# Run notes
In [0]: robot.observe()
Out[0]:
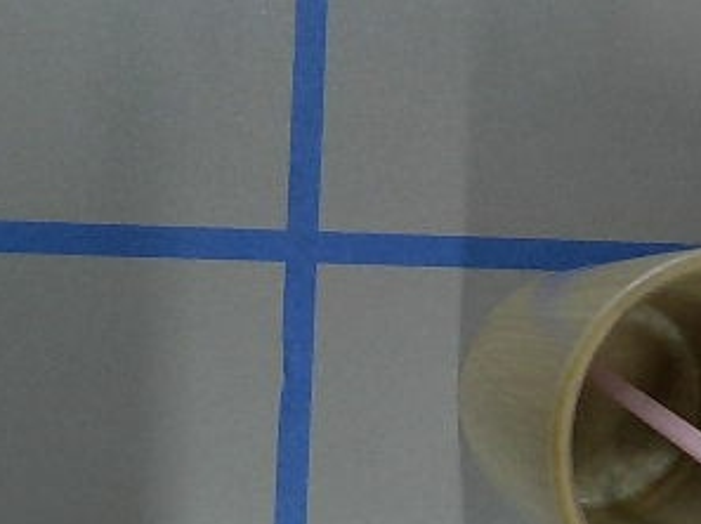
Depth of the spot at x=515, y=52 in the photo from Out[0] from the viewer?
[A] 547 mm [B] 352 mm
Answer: [B]
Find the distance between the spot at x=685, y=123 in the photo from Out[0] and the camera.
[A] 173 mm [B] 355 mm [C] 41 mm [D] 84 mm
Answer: [B]
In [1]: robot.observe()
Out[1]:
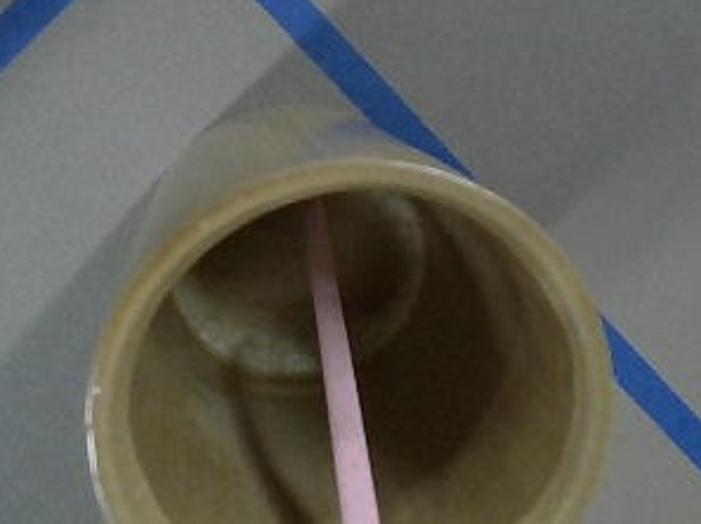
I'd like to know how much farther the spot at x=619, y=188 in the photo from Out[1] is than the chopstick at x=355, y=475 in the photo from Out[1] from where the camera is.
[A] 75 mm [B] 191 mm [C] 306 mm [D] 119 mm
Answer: [D]
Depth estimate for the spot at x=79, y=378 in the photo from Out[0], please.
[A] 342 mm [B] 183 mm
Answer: [A]
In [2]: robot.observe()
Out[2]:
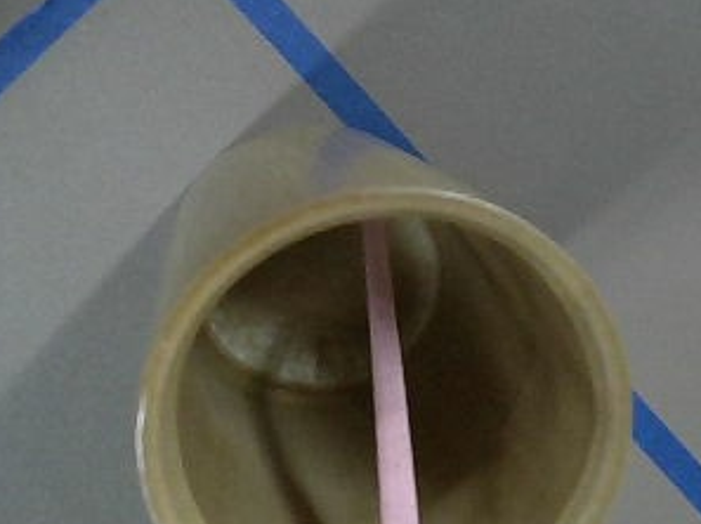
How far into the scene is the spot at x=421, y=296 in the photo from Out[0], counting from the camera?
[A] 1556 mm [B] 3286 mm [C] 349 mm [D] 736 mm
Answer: [C]
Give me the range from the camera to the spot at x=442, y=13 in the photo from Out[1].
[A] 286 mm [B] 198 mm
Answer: [A]
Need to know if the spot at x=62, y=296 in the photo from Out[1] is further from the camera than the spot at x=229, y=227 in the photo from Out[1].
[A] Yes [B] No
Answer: [A]
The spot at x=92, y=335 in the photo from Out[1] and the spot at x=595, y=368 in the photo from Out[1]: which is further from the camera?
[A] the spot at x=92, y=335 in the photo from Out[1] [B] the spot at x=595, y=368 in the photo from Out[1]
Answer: [A]
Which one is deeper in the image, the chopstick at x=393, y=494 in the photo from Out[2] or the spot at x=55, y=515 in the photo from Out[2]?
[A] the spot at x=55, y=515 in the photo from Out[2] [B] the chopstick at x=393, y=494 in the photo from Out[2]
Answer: [A]
